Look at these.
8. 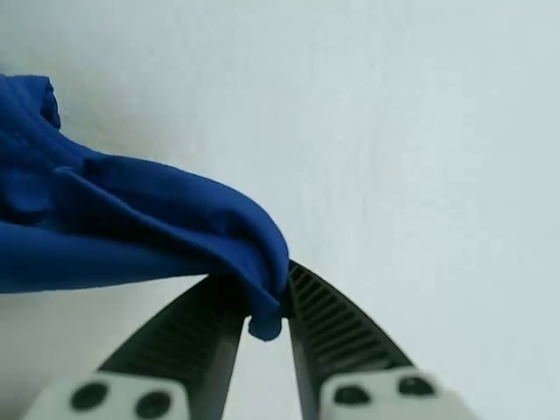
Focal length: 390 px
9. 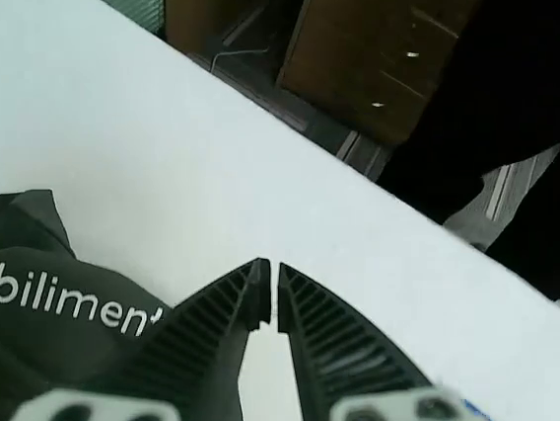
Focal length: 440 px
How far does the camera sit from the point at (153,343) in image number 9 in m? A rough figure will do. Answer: 0.10
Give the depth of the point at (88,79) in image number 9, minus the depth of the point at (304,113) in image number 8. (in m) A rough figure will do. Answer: 0.10
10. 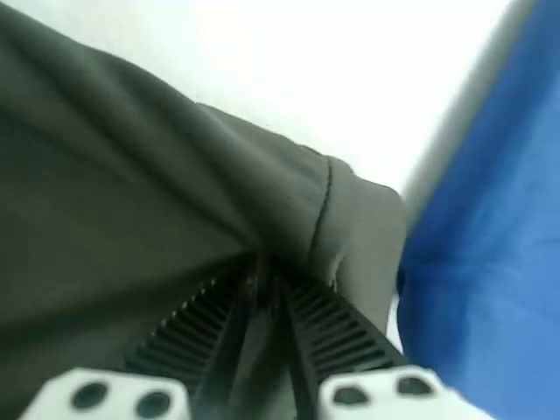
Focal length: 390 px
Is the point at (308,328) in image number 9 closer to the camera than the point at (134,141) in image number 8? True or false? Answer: True
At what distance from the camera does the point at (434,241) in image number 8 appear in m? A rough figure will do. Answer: 0.26
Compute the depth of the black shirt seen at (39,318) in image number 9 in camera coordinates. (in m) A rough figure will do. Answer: 0.27
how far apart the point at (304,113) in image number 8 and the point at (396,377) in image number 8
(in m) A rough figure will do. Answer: 0.19
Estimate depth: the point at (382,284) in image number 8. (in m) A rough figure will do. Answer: 0.25
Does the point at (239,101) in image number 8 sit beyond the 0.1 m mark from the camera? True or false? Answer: True
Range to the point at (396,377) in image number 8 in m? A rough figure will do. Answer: 0.08
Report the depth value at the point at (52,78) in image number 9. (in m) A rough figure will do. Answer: 0.34
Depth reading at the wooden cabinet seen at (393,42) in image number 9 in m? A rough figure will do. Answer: 1.11
